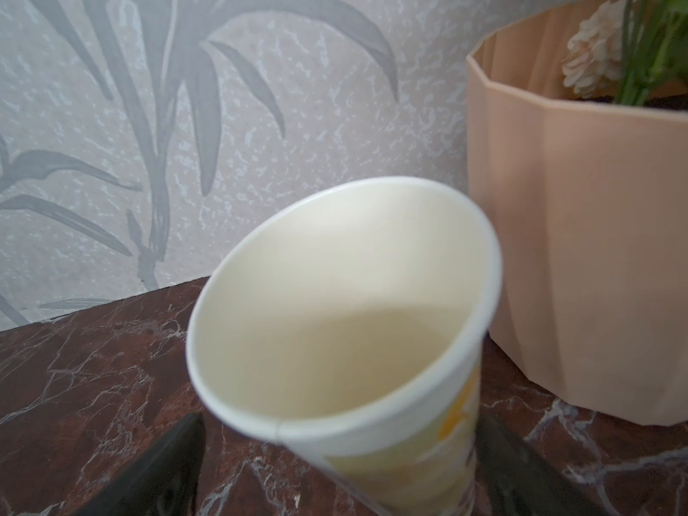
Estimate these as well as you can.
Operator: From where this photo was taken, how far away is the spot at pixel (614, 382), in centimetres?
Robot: About 16 centimetres
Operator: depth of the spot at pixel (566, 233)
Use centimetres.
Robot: About 11 centimetres
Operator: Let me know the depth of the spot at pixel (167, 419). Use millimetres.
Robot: About 249 millimetres
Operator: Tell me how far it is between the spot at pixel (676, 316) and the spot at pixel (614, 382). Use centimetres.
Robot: About 7 centimetres
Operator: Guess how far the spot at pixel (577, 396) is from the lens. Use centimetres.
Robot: About 18 centimetres
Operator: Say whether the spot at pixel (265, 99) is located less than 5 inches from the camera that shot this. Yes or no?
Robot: No
